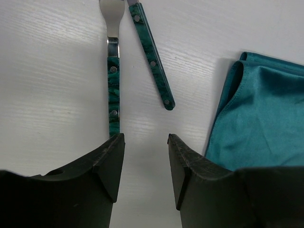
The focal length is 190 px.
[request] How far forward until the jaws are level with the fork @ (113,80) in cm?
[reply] 6.8 cm
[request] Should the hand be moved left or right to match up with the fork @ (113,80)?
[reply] Left
